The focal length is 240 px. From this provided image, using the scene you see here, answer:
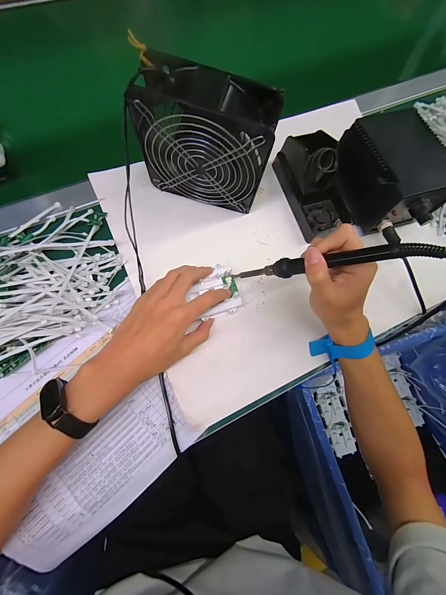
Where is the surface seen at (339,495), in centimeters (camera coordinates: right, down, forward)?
(20.6, 34.9, 43.2)

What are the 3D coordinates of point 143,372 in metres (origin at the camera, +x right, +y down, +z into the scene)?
(-0.083, 0.077, 0.255)

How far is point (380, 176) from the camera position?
318mm

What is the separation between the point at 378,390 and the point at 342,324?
0.102m

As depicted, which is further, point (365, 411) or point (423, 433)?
point (423, 433)

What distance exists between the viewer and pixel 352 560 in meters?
0.413

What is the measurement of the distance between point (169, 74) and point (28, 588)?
707mm

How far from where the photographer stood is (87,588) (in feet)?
1.309

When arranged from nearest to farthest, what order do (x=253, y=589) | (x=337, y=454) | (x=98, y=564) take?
(x=253, y=589) < (x=98, y=564) < (x=337, y=454)

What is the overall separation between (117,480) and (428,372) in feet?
2.285

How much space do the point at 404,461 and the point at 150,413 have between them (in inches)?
12.56

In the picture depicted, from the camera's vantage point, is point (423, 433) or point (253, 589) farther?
point (423, 433)

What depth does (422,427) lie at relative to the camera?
2.165 feet

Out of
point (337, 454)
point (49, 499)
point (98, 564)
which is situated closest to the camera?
point (49, 499)

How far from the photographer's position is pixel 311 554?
2.202 feet

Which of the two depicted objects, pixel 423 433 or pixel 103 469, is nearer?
pixel 103 469

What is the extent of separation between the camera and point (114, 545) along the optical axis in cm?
43.0

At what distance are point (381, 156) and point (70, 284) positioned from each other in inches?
16.90

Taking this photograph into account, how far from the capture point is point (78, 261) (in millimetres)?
316

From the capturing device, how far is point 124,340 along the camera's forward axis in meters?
0.255

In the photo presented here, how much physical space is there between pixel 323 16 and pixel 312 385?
111.1cm

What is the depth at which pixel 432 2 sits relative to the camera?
76.2cm

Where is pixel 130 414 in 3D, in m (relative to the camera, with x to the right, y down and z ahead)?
(-0.109, 0.138, 0.293)
